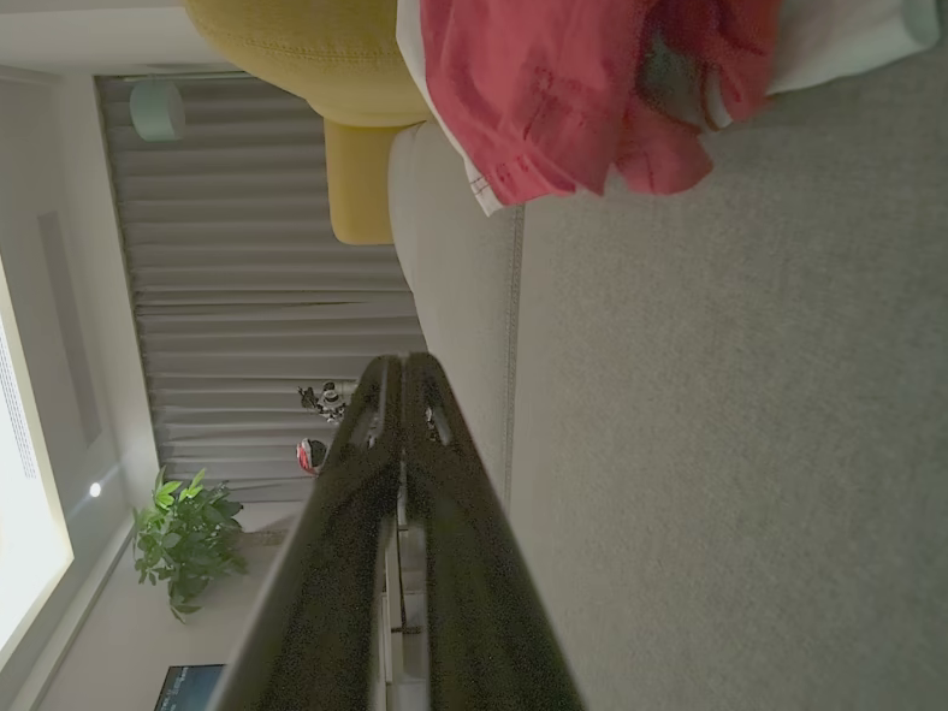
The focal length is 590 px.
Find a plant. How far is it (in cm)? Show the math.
Pixel: (185, 526)
Opposite edges: (138, 571), (230, 499)
Apparent span = sqrt((230 - 138)**2 + (571 - 499)**2) = 117 px
Physical span ~ 66.9 cm
Distance from the camera = focal length * physical span / apparent span = 590 * 66.9 / 117 = 337.4 cm
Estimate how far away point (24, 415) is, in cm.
303.8
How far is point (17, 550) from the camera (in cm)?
300.4
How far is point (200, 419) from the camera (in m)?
4.26
